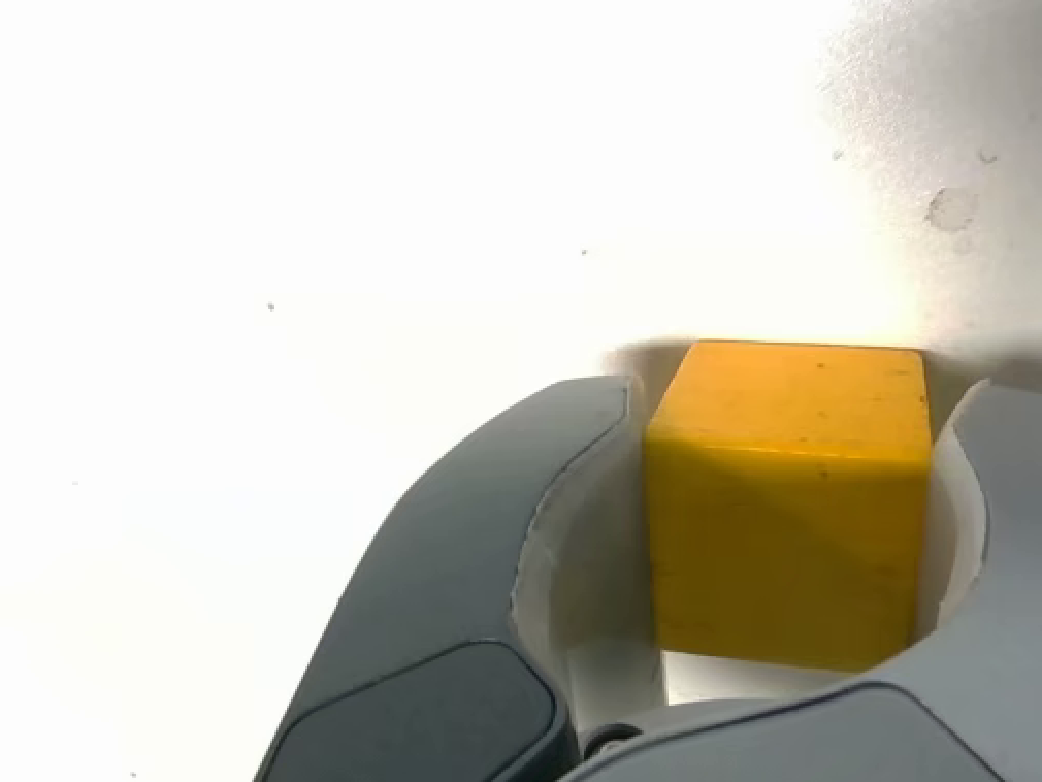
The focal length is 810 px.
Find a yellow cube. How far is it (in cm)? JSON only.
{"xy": [785, 448], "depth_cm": 10.7}
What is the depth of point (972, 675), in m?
0.063
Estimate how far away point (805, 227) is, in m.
0.135
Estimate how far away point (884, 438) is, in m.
0.108
